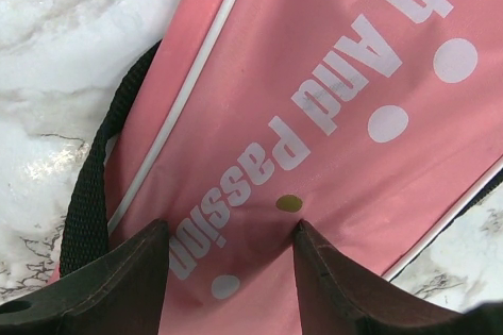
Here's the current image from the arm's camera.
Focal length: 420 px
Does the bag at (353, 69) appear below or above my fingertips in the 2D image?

Above

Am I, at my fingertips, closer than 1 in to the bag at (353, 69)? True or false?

False

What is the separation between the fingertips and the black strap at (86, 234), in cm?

4.9 cm

